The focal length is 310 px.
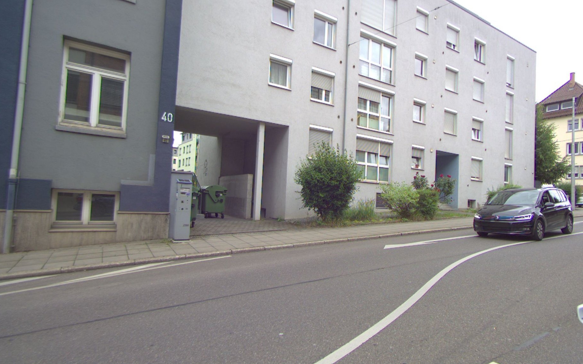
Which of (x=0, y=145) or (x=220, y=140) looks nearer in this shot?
(x=0, y=145)

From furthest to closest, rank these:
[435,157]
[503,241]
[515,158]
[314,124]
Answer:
[515,158] > [435,157] > [314,124] > [503,241]

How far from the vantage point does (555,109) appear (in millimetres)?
41857

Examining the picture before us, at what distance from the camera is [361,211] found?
14.1 metres

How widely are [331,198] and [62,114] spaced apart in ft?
30.6

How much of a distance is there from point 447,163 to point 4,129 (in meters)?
22.7

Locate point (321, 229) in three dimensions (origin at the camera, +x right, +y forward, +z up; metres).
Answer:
(1.06, 11.10, -1.61)

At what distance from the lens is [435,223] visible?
12998 mm

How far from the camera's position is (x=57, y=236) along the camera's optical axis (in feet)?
25.6

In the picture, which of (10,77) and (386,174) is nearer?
(10,77)

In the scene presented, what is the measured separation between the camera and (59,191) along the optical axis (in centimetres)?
821

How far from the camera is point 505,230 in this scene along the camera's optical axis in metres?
11.3

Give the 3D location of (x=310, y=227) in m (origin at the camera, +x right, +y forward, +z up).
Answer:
(0.67, 11.28, -1.59)

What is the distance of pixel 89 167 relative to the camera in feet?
27.3

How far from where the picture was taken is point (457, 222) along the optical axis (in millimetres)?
13648

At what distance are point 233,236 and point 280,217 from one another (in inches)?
192

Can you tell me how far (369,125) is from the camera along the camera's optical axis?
17.6m

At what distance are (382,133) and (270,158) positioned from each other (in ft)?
21.6

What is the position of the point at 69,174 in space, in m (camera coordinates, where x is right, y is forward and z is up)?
(-5.76, 8.08, 0.20)

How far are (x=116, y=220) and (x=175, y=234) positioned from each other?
1561mm

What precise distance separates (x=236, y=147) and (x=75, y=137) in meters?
10.9

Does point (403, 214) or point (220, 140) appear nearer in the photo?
point (403, 214)

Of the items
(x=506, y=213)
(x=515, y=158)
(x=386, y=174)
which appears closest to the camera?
(x=506, y=213)
